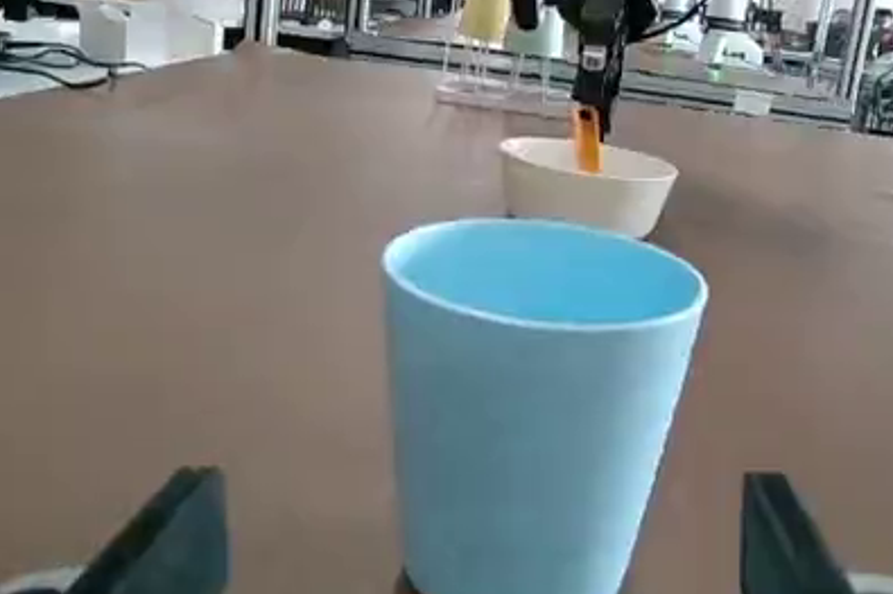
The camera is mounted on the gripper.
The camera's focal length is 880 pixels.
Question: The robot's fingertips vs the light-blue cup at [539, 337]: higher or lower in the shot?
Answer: Lower.

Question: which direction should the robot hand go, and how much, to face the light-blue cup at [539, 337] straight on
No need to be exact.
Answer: Right by 1cm, up by 2cm.

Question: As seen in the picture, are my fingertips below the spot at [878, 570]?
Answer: No.

